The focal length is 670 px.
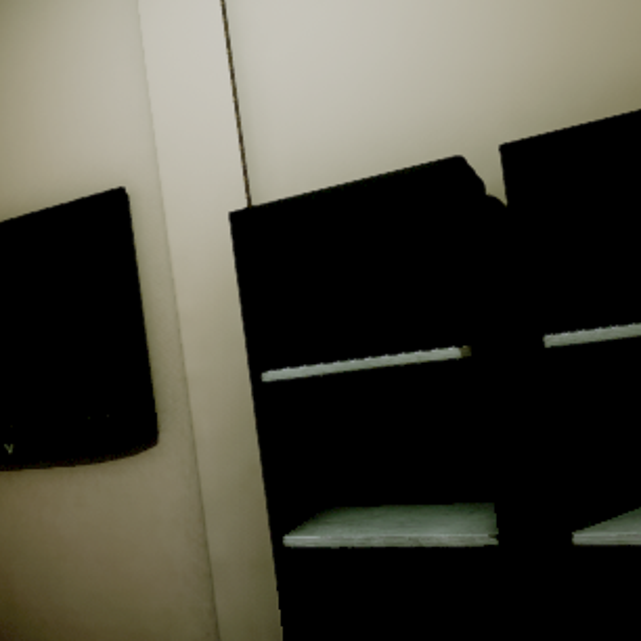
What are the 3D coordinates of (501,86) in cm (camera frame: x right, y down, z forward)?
(46, -60, 179)

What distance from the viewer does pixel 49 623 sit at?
7.73ft

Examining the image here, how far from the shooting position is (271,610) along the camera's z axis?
6.55ft

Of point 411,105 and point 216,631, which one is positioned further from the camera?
point 216,631

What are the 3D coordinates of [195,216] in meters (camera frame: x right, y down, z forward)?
(-0.40, -0.32, 2.10)

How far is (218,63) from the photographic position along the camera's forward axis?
207 cm

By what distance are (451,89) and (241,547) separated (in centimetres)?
146

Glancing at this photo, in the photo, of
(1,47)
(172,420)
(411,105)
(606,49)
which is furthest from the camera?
(1,47)

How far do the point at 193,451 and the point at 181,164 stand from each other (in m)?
0.92

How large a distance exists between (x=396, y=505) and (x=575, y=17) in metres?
1.31

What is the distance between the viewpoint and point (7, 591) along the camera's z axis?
243cm

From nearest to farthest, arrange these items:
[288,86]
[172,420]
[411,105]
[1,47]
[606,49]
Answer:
[606,49]
[411,105]
[288,86]
[172,420]
[1,47]

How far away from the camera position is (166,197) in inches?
84.3

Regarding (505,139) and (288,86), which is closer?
(505,139)

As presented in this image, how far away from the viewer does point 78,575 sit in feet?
7.56

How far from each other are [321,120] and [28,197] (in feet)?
3.78

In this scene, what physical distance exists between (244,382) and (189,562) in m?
0.64

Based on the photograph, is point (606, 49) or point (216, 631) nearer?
point (606, 49)

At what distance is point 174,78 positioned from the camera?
213 cm

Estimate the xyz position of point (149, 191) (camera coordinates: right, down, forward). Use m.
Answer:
(-0.57, -0.42, 2.20)

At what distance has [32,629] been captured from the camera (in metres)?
2.39

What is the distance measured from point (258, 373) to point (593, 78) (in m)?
1.09

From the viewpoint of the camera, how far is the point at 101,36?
2269mm
